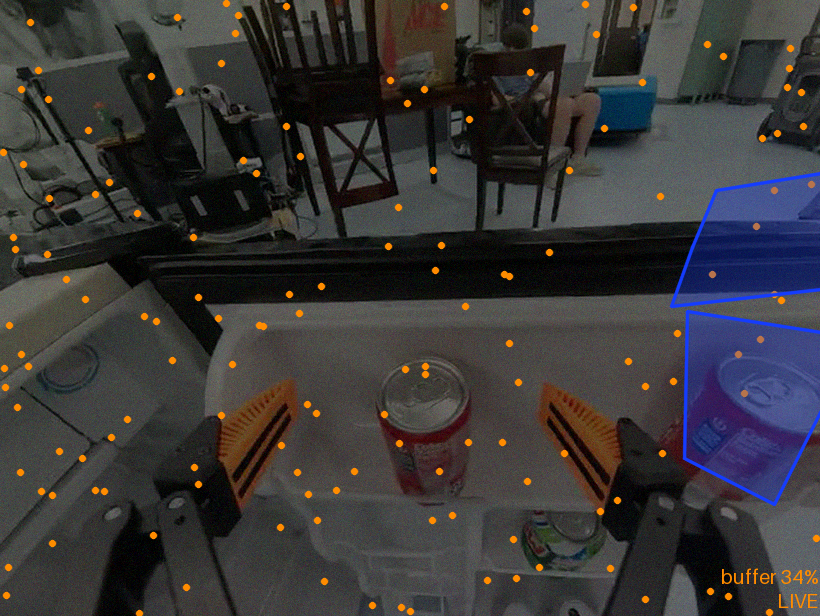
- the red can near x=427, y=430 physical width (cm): 5.0
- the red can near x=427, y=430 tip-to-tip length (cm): 9.2
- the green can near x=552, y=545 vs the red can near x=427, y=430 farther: green can
